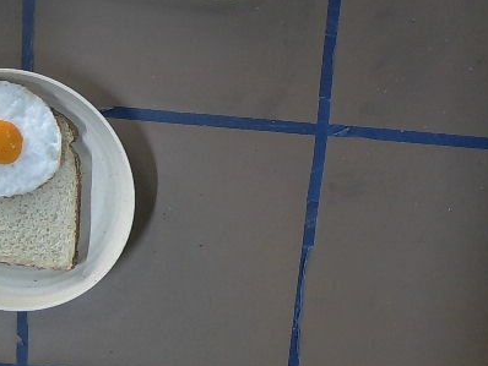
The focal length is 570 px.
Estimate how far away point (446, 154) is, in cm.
48.1
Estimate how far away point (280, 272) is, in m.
0.499
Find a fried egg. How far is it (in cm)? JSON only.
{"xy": [1, 140], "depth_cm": 44.2}
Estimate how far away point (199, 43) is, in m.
0.460
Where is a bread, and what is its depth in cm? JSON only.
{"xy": [32, 228], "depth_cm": 47.0}
